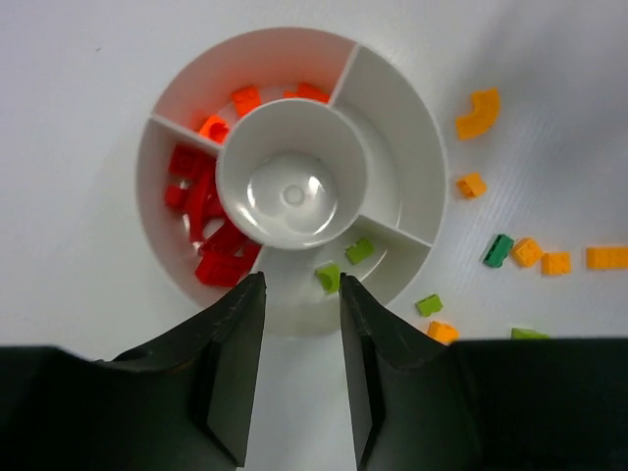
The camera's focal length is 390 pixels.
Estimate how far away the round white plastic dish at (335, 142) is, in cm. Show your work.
Real span ≈ 14.7 cm
Edges: (147, 123), (436, 235)
Apparent span = sqrt((436 - 147)^2 + (235 - 123)^2) = 310 px
Depth = focal length * real span / apparent span = 390 * 14.7 / 310 = 18.5 cm
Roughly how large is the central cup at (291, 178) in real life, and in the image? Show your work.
Real span ≈ 6.2 cm
Edges: (291, 99), (291, 249)
Apparent span = 249 - 99 = 150 px
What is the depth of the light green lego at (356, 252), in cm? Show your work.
Real span ≈ 1.8 cm
Edges: (349, 258), (371, 243)
Apparent span = sqrt((371 - 349)^2 + (258 - 243)^2) = 27 px
Depth = focal length * real span / apparent span = 390 * 1.8 / 27 = 26.0 cm
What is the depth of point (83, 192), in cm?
26.2
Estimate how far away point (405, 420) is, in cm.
5.6
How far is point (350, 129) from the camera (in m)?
0.156
